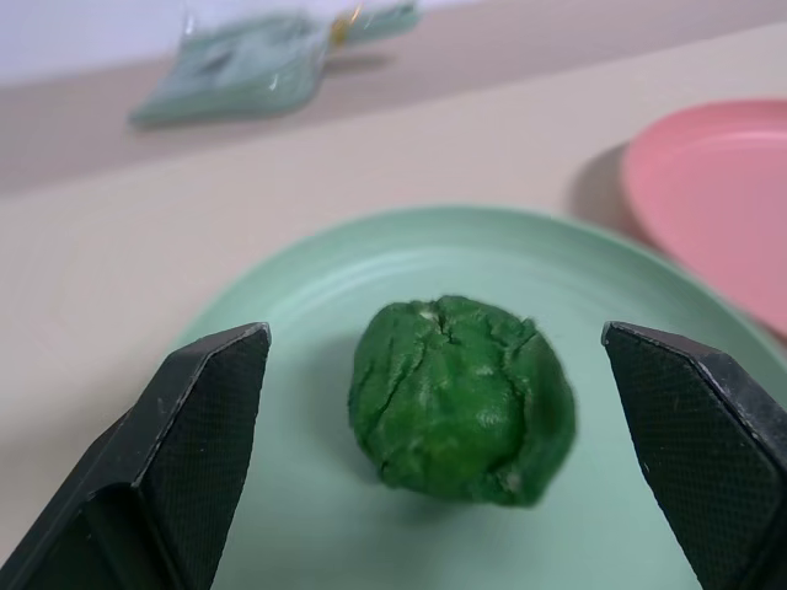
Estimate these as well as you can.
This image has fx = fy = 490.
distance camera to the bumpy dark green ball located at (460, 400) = 11.3 centimetres
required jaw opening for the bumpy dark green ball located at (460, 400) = 5.9 centimetres
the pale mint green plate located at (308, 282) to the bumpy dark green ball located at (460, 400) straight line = 10.0 centimetres
